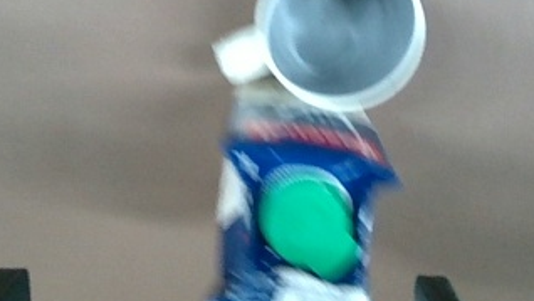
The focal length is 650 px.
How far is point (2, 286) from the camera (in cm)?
13.9
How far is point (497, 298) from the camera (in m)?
0.43
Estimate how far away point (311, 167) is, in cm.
26.8
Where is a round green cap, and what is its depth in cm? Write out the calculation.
Location: (308, 227)
Edge pixels: (292, 166), (319, 277)
Size in the image = sqrt((319 - 292)^2 + (277 - 166)^2) = 114 px
Real size: about 4.7 cm
Distance = focal length * real size / size in the image = 650 * 4.7 / 114 = 26.8 cm
